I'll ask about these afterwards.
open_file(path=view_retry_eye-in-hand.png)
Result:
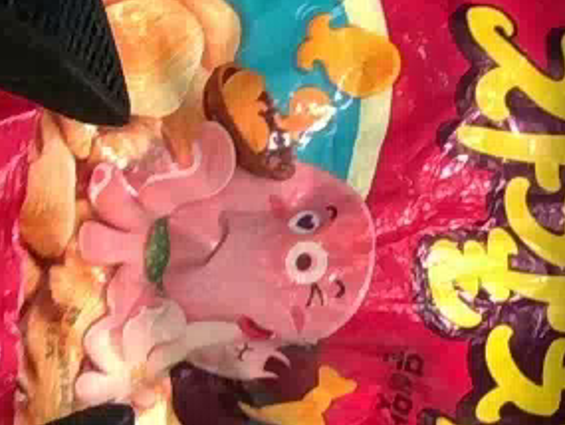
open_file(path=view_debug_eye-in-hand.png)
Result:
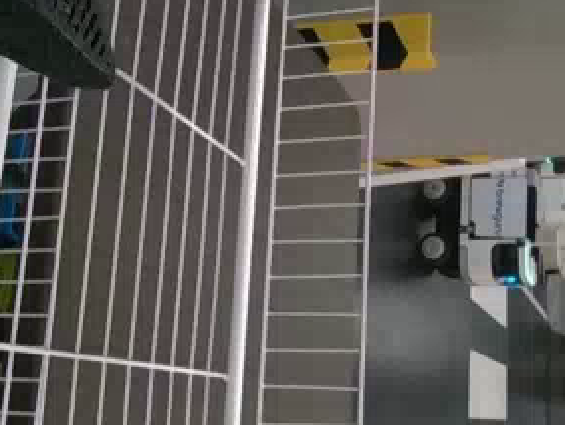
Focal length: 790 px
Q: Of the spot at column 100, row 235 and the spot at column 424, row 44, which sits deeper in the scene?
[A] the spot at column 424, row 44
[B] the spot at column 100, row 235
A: A
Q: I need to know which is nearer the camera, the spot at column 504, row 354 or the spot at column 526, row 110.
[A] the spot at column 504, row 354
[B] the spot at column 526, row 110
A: B
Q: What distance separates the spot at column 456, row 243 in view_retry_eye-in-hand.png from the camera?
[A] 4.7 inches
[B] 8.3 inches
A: B
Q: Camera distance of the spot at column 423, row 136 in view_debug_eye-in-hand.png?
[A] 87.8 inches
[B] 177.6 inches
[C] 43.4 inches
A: A
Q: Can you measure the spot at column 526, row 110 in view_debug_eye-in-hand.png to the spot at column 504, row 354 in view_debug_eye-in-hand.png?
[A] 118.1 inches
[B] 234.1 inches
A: B
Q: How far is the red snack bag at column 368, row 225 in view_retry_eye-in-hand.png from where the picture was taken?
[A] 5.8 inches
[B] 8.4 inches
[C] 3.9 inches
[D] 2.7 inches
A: B
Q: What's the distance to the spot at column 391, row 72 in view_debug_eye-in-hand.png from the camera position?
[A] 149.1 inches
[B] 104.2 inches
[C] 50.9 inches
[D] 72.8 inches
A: D
